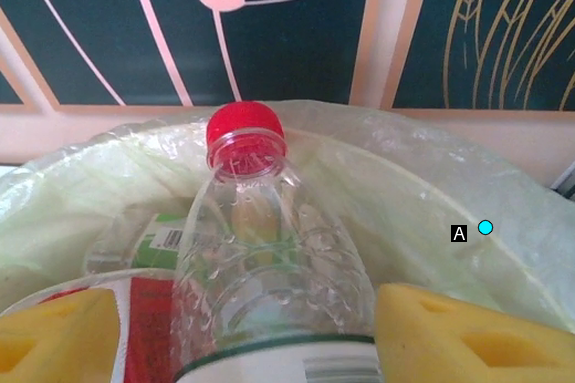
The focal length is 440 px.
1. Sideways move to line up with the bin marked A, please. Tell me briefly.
Best guess: 0.090 m to the right.
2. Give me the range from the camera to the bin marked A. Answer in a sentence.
The bin marked A sits about 0.160 m away.
